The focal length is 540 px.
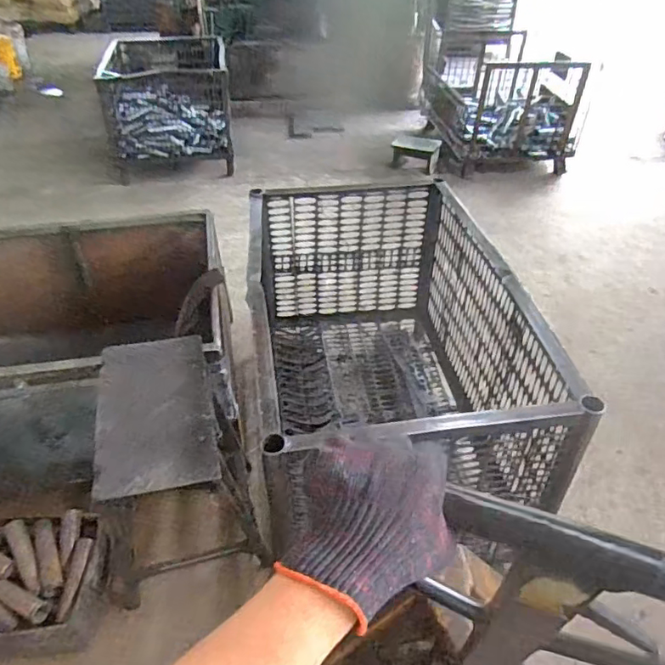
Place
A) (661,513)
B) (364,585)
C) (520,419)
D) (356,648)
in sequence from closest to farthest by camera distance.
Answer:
1. (364,585)
2. (520,419)
3. (356,648)
4. (661,513)

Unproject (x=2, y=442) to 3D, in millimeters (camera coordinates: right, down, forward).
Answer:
(-910, 304, 1474)

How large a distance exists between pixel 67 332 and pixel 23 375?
30.98 inches

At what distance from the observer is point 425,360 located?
199.5 centimetres

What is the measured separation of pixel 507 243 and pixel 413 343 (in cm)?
75.3

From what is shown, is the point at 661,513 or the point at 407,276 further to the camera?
the point at 407,276

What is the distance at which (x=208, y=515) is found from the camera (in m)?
1.56

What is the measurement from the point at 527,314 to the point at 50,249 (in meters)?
1.65

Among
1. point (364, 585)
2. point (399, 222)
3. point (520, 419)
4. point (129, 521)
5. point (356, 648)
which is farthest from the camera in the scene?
point (399, 222)

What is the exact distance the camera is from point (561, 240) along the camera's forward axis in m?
2.66

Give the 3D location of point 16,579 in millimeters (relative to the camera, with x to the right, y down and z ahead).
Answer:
(-782, 611, 1317)

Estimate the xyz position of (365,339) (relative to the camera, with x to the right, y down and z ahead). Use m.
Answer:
(0.129, 0.027, 2.107)

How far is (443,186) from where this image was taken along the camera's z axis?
5.883 feet

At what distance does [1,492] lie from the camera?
1.53 meters

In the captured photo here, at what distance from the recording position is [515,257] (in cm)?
247.5

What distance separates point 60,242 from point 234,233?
3.500 ft

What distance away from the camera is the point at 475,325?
1720 millimetres

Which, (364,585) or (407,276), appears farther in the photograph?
(407,276)

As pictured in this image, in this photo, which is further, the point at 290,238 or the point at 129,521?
the point at 290,238

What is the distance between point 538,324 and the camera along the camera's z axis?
1.28 m

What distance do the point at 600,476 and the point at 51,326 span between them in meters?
2.02

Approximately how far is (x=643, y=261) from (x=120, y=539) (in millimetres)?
2358

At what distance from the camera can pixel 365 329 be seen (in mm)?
2144
